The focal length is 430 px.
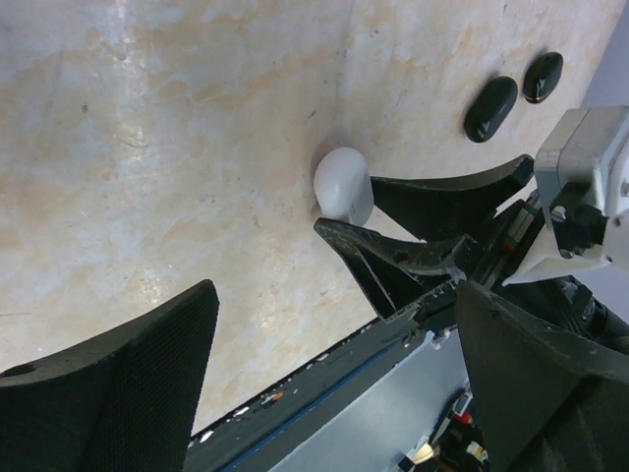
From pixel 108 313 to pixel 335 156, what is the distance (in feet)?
0.502

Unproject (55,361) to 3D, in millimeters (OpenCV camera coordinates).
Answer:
(-49, 24, 83)

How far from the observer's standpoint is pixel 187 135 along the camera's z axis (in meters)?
0.199

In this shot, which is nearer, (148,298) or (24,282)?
(24,282)

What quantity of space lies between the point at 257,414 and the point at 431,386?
19.09 inches

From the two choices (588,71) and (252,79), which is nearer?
(252,79)

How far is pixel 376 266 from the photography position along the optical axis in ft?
0.851

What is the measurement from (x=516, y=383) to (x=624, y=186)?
102mm

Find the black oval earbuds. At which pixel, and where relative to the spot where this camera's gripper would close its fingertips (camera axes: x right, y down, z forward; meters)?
[491, 109], offset (0.152, -0.133, 0.224)

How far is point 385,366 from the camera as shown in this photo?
530 mm

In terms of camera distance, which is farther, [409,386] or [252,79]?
[409,386]

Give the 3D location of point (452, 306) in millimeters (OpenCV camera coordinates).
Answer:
(73, 37, 219)

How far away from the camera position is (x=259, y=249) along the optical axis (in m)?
0.272

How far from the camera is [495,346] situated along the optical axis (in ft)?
0.356

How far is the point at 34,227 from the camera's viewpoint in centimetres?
17.2

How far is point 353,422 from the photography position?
542mm

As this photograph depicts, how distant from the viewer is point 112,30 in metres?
0.158

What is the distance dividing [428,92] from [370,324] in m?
0.242
